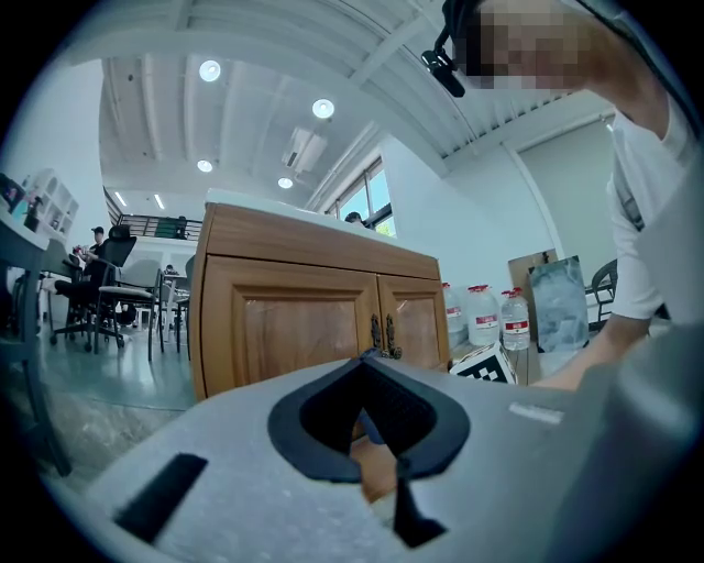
Relative to the camera, the spot at pixel (458,233) sits at a depth of 223 centimetres.
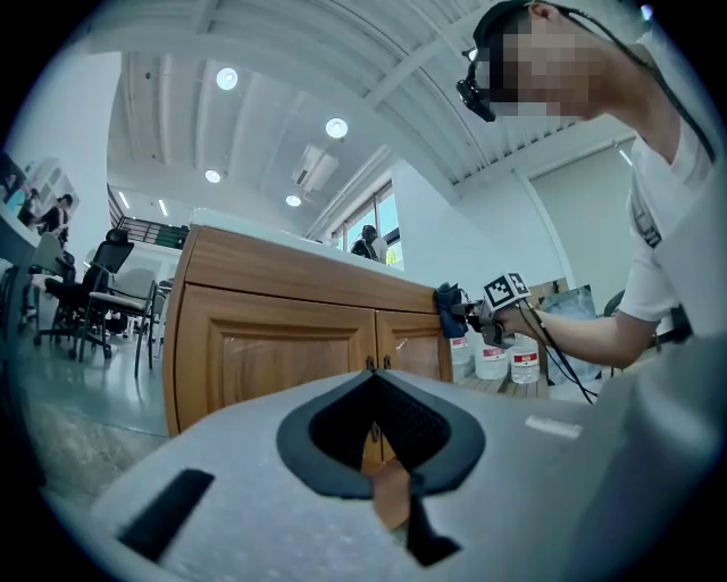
Relative to the camera, the spot at pixel (265,174) sits at a depth of 489 centimetres.
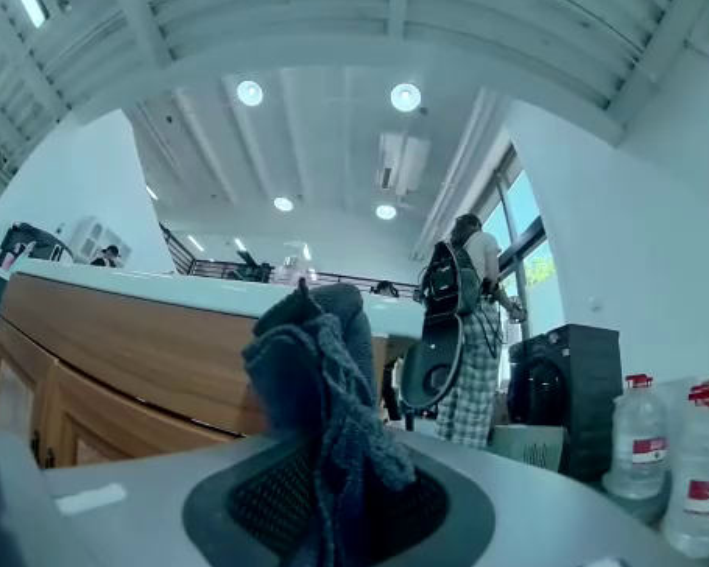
Relative to the camera, the spot at pixel (362,207) sits at a depth of 714 centimetres.
